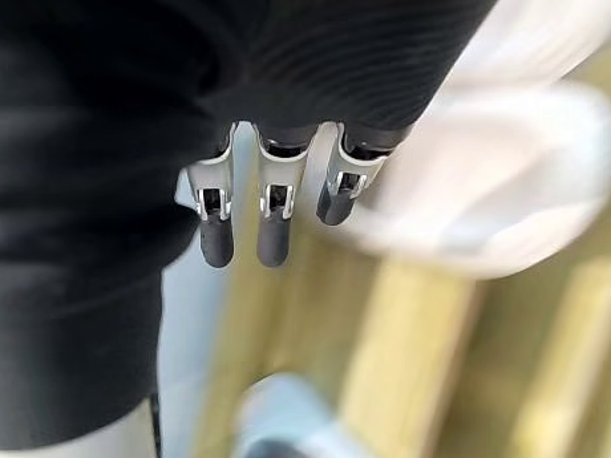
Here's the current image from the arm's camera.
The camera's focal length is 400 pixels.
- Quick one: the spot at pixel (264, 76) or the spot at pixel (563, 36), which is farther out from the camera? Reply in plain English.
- That's the spot at pixel (563, 36).
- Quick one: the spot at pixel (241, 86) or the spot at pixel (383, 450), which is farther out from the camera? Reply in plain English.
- That's the spot at pixel (383, 450).
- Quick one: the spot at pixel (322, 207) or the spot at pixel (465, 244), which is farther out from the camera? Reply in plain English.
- That's the spot at pixel (465, 244).
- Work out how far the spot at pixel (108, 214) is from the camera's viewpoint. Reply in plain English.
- Roughly 0.048 m.
